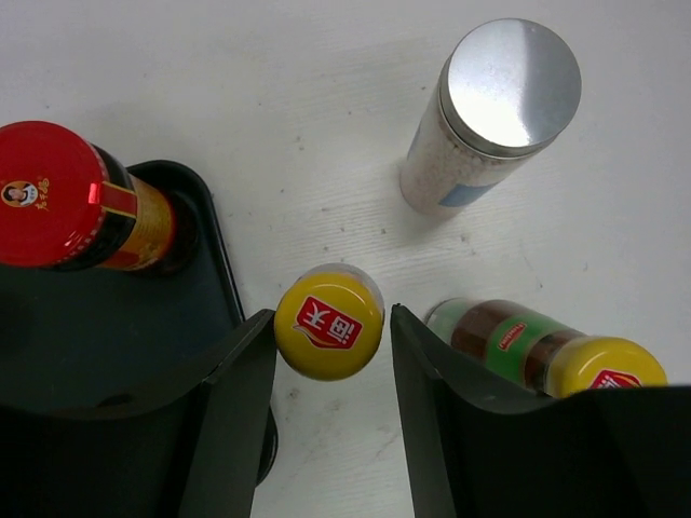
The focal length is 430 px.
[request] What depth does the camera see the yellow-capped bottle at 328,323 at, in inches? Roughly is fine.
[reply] Somewhere near 5 in.
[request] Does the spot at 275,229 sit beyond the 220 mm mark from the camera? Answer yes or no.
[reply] Yes.
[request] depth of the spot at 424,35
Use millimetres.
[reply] About 334 mm from the camera.
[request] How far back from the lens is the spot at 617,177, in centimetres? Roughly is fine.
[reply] 33 cm, roughly.
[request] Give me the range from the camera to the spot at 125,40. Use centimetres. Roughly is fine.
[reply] 33 cm.
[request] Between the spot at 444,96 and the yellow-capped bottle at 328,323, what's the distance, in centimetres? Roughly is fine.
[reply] 11 cm
